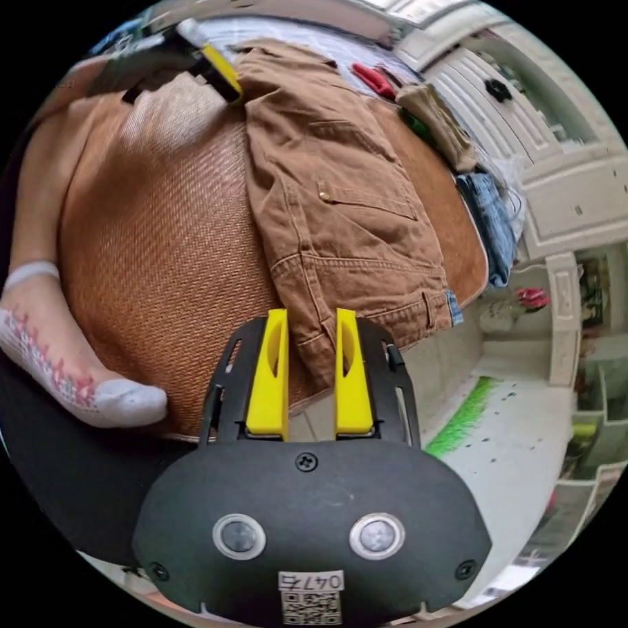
Input: I'd like the distance from the camera to the mat near (x=160, y=219). Report lengths in inches.
Output: I'd estimate 7.9 inches.
Input: Is pixel (x=432, y=418) farther from the camera than pixel (x=479, y=429), or is it the other way around?
Output: That's pixel (x=432, y=418).
Input: distance from camera to pixel (x=234, y=270), in inches?
Output: That's 9.1 inches.
Input: Estimate the distance from the camera to pixel (x=198, y=225). Report lengths in inches.
Output: Approximately 8.5 inches.
Input: Report the point-to-point distance between pixel (x=446, y=421) and the mat near (x=160, y=219). Report lengths in inches.
Output: 73.5 inches or so.
